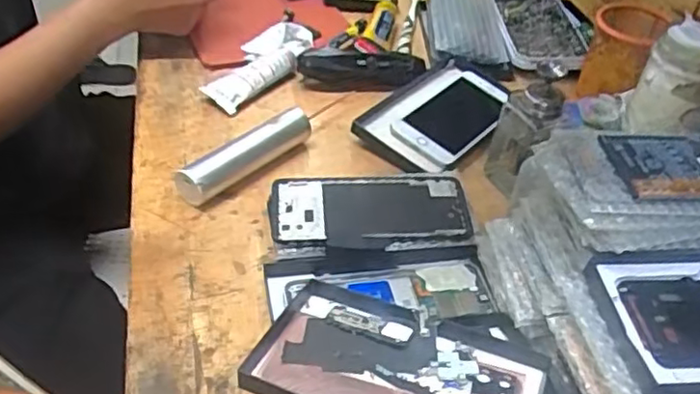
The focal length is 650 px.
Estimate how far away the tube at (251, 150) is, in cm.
60.8
